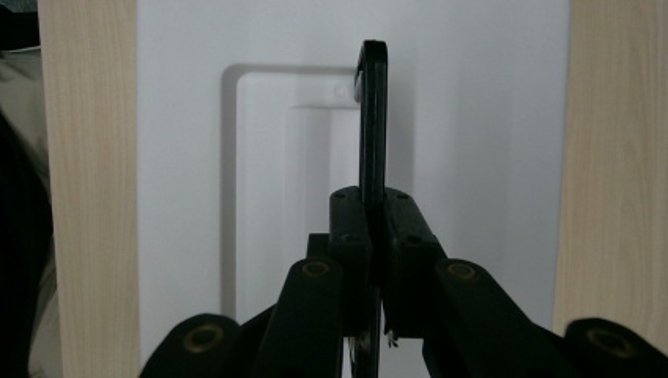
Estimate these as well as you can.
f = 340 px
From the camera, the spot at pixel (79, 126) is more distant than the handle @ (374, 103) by 17.8 cm.
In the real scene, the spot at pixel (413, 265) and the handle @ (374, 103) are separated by 4.4 cm, point to point.
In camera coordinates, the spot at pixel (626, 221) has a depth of 30.3 cm.
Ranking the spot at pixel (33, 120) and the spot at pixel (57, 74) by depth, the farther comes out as the spot at pixel (33, 120).
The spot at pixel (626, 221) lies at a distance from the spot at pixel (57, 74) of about 49.4 cm.
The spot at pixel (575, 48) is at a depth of 28.8 cm.
